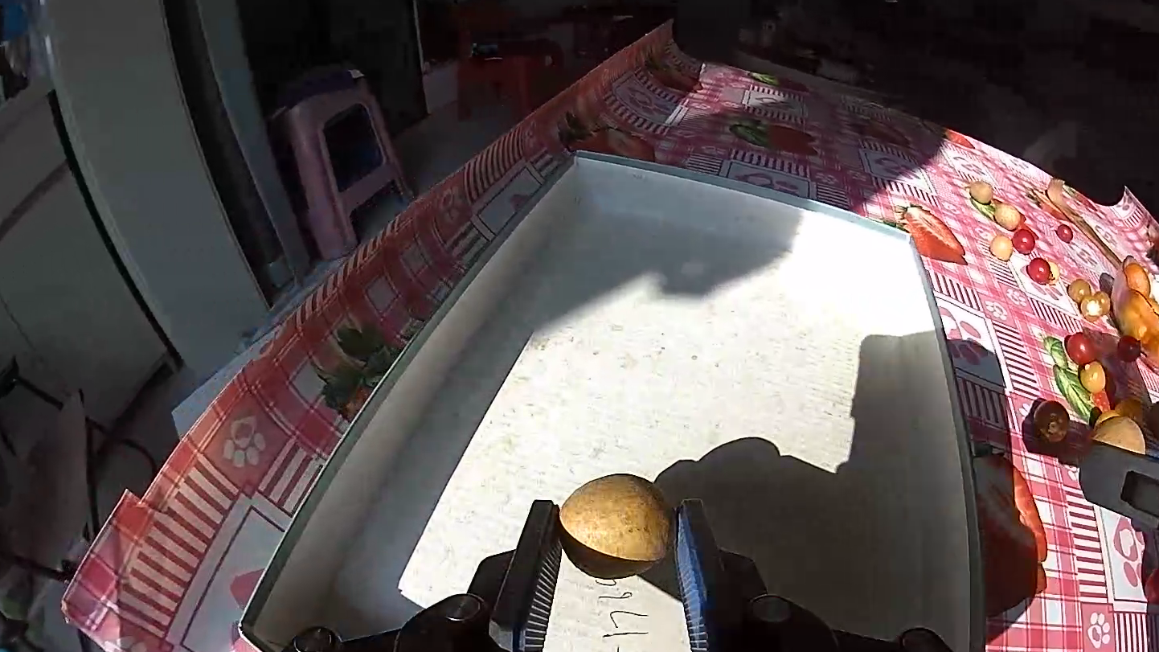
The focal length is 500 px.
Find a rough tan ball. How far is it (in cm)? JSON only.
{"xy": [615, 525], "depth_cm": 10.9}
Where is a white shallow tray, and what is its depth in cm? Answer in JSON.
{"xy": [714, 340], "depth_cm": 22.5}
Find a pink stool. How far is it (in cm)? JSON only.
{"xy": [333, 125], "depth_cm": 103.3}
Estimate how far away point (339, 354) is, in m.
0.181
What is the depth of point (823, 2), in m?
1.591
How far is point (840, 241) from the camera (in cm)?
26.6
